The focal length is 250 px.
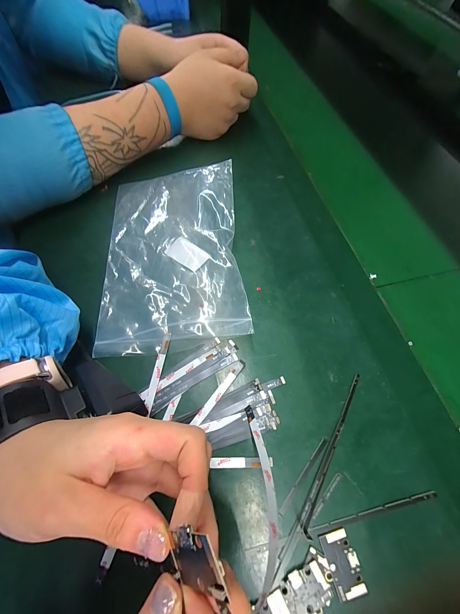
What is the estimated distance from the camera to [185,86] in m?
0.361

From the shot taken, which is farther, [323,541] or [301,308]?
[301,308]

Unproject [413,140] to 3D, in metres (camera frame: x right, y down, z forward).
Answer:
(0.491, -0.446, 0.659)

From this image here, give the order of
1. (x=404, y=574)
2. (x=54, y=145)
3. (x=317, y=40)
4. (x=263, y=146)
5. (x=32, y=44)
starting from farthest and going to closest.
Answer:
(x=317, y=40), (x=32, y=44), (x=263, y=146), (x=54, y=145), (x=404, y=574)

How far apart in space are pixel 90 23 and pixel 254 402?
0.763 m

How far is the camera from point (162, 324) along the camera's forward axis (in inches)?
10.01

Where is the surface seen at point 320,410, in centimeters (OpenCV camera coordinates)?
(8.1, 9.3, 22.1)

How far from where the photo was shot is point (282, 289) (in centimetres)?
27.1

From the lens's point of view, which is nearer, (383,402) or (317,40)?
(383,402)

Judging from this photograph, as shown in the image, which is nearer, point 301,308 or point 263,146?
point 301,308

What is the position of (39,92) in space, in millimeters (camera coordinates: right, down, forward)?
(-435, -490, 562)

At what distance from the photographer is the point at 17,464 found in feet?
0.395

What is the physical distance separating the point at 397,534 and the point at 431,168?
911 millimetres

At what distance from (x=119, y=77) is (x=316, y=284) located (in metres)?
0.644

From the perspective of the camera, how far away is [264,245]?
298 mm

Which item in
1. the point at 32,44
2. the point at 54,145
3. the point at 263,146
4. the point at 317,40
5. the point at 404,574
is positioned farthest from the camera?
the point at 317,40

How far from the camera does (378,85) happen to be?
1.858 feet

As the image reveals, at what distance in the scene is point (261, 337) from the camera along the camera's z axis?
249 millimetres

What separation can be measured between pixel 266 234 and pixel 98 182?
245mm

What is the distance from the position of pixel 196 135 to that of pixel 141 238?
0.232 metres

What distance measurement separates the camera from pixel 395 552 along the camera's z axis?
0.184 metres

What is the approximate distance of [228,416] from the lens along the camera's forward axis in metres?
0.216

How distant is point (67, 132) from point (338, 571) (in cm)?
49.5
